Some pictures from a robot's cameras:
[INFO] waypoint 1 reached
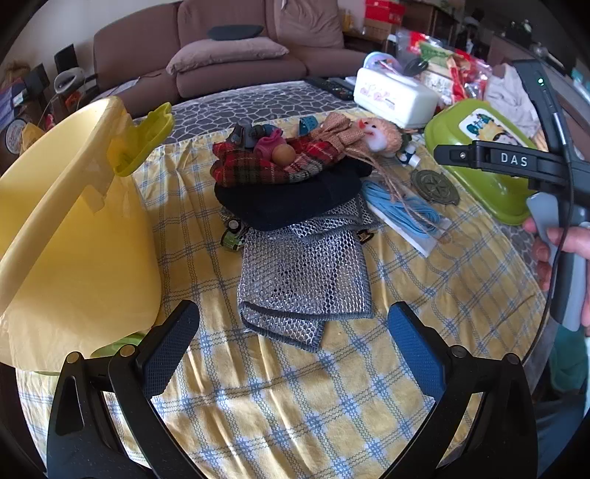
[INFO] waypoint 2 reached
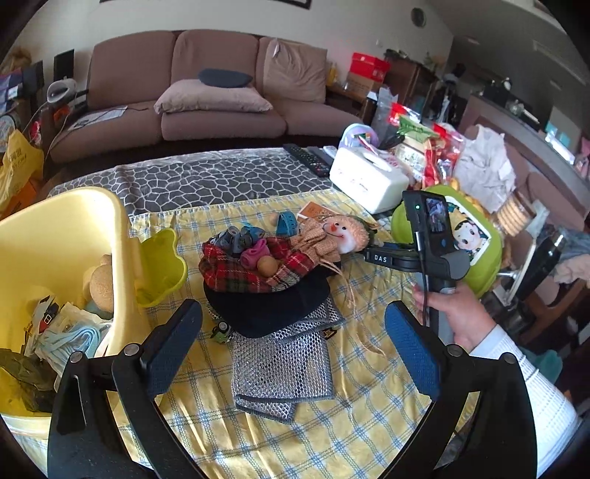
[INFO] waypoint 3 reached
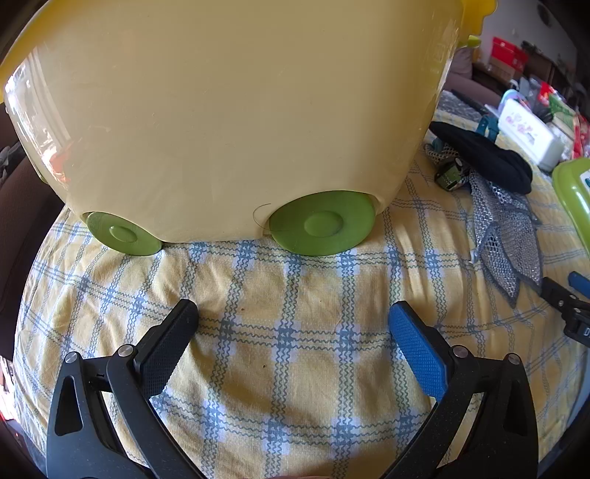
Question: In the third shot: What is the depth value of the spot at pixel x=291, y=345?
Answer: 98 mm

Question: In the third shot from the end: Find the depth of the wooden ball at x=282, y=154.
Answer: 206 mm

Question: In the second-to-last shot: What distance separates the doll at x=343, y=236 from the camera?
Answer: 312 mm

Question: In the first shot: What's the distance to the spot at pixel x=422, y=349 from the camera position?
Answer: 70 mm

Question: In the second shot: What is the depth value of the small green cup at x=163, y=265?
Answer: 141 mm

